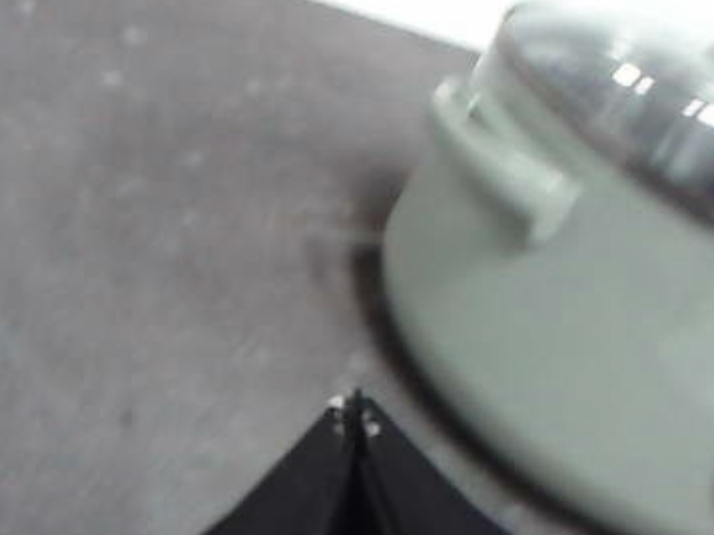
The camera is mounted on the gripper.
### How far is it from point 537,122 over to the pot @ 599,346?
Roughly 8.3 centimetres

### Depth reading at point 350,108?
Roughly 62.9 centimetres

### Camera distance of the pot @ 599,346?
Roughly 31.9 centimetres

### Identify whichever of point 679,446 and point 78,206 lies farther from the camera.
Point 78,206

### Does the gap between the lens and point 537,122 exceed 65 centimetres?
No

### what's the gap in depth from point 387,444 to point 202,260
Roughly 29.6 centimetres

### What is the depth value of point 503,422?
Roughly 34.8 centimetres

